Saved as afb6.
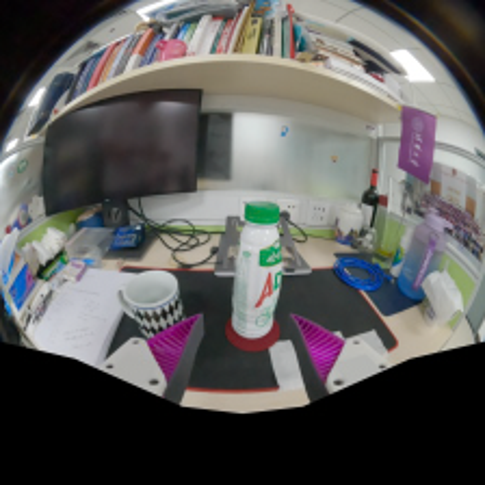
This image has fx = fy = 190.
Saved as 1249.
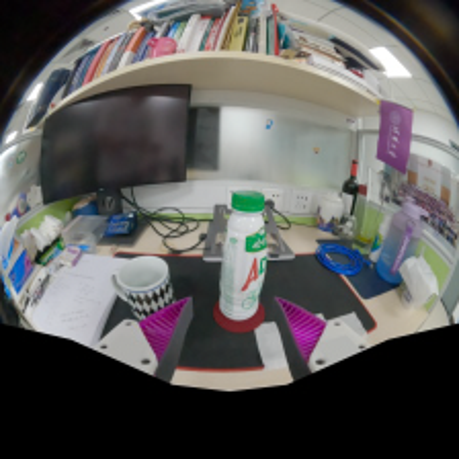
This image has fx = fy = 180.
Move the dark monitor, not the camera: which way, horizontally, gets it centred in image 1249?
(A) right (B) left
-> (A) right
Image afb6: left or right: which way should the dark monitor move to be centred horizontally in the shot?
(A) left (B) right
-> (B) right
